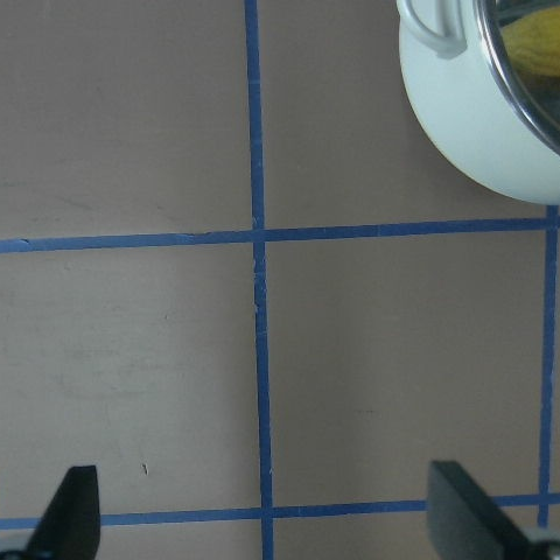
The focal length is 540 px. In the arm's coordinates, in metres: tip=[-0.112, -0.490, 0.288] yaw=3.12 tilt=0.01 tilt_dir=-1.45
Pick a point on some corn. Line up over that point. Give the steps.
Corn: at (546, 41)
Spot straight below the gripper: (232, 319)
Error right in the picture ≈ 0.197 m
Error up in the picture ≈ 0.191 m
Picture right, in the arm's axes = (cos(yaw), sin(yaw)) = (cos(3.12), sin(3.12)) = (-1.000, 0.022)
Picture up, in the arm's axes = (-sin(yaw), cos(yaw)) = (-0.022, -1.000)
Move = error right × picture right + error up × picture up = 0.197 × (-1.000, 0.022) + 0.191 × (-0.022, -1.000) = (-0.201, -0.187) m
Goal = tip + move = (-0.112, -0.490) + (-0.201, -0.187) = (-0.313, -0.677) m
Length of the move = √((-0.201)² + (-0.187)²) = 0.275 m
Lined up before the move (within 0.02 m)? 0.275 ≥ 0.02, so no
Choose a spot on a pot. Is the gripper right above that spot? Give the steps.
Pot: at (502, 117)
Spot straight below the gripper: (232, 319)
Error right in the picture ≈ 0.155 m
Error up in the picture ≈ 0.138 m
Picture right, in the arm's axes = (cos(yaw), sin(yaw)) = (cos(3.12), sin(3.12)) = (-1.000, 0.022)
Picture up, in the arm's axes = (-sin(yaw), cos(yaw)) = (-0.022, -1.000)
Move = error right × picture right + error up × picture up = 0.155 × (-1.000, 0.022) + 0.138 × (-0.022, -1.000) = (-0.158, -0.135) m
Goal = tip + move = (-0.112, -0.490) + (-0.158, -0.135) = (-0.270, -0.625) m
Length of the move = √((-0.158)² + (-0.135)²) = 0.208 m
Lined up (within 0.02 m)? 0.208 ≥ 0.02, so no
